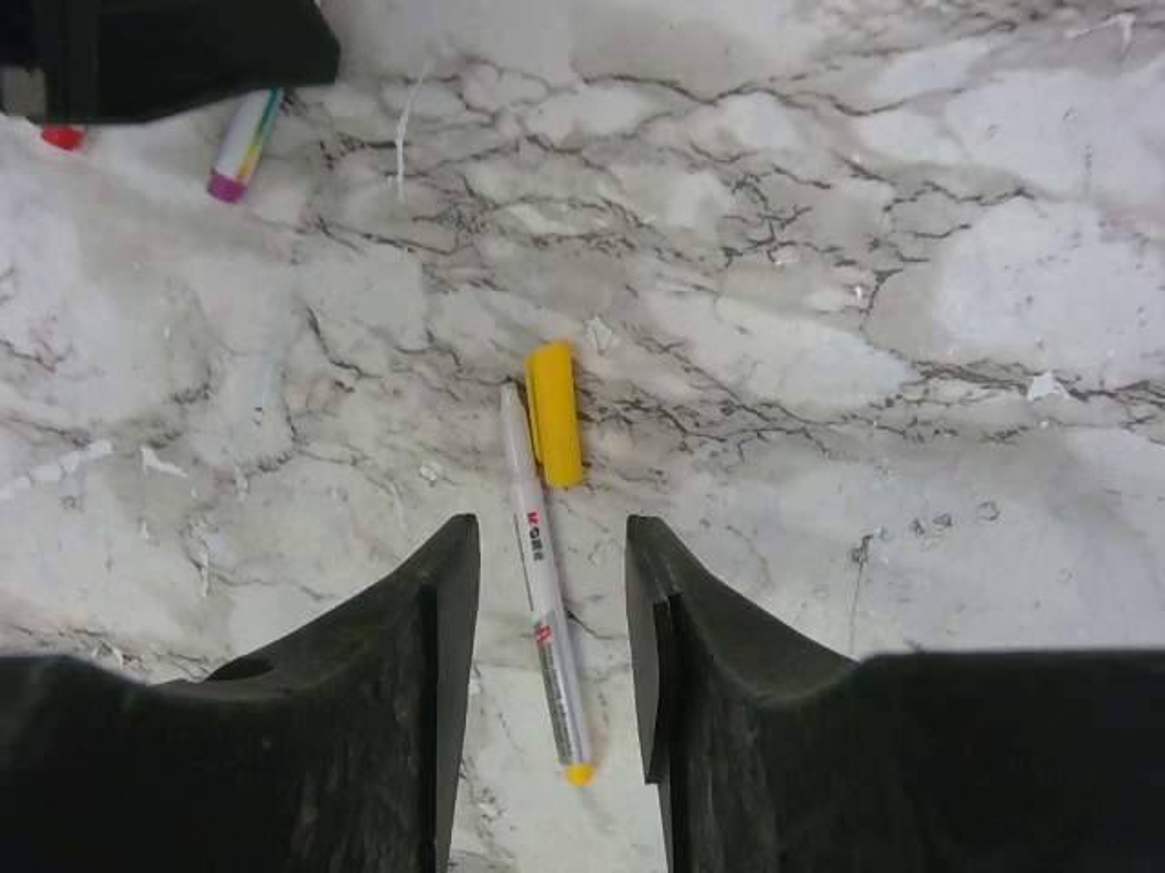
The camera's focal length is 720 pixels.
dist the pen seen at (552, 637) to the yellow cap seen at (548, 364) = 83mm
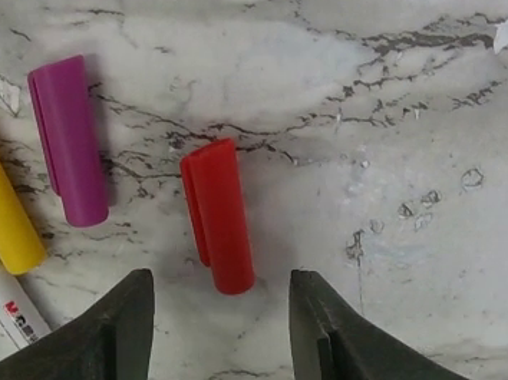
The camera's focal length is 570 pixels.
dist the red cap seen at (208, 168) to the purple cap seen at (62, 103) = 37mm
